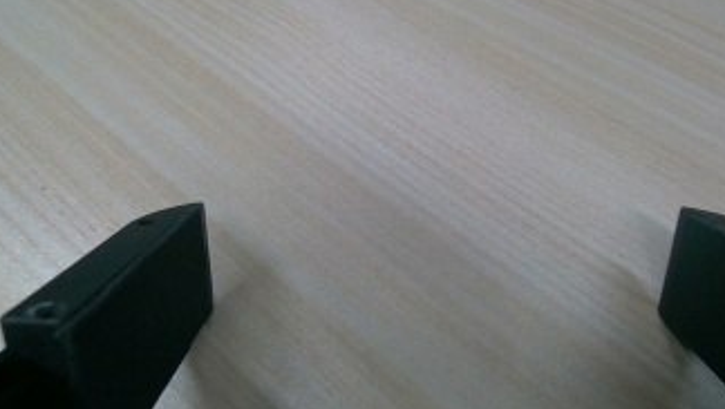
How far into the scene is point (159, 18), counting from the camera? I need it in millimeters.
The depth is 137 millimeters.
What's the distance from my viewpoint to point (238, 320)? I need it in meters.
Point (238, 320) sits about 0.101 meters away.
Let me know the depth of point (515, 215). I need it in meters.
It's 0.107 meters away.
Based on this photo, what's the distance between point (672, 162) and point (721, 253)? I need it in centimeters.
Roughly 4.9 centimeters in a straight line.
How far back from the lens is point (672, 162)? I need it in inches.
Its depth is about 4.3 inches.
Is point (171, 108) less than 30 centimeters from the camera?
Yes
